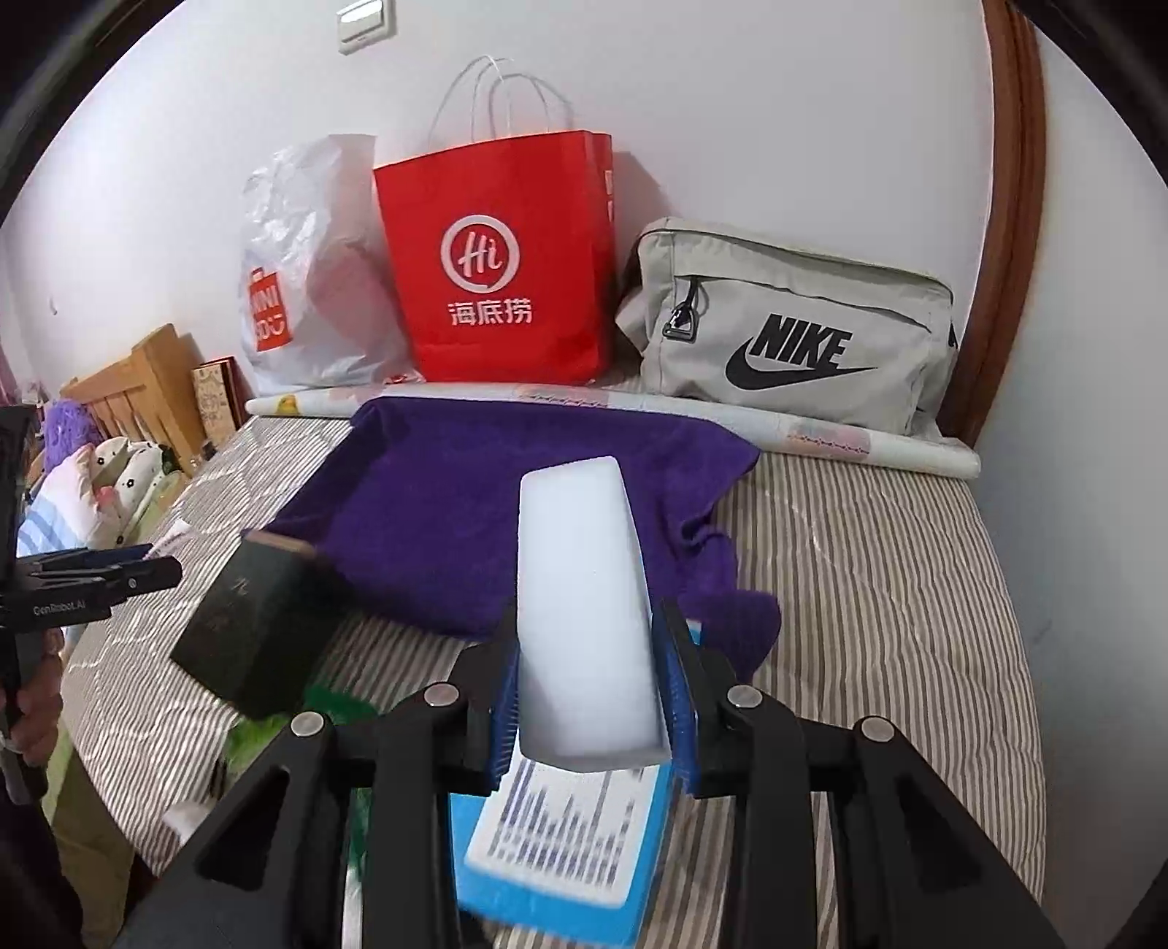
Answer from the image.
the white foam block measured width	3.3 cm
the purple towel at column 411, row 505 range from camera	35.5 cm
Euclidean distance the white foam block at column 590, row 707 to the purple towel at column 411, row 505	30.4 cm
